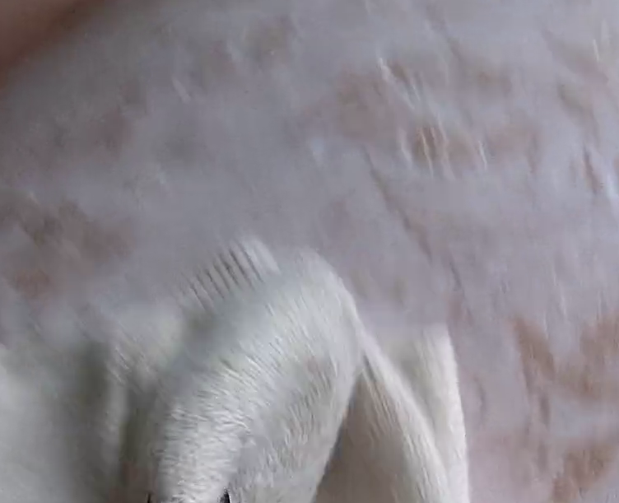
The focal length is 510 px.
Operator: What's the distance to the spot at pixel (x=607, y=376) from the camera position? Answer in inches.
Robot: 6.8 in
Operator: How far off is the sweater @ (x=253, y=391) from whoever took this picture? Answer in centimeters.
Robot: 13.7 cm
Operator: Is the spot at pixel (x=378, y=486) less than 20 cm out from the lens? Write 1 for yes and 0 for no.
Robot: 1
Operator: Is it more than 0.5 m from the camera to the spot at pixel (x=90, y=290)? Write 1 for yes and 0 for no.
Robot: 0
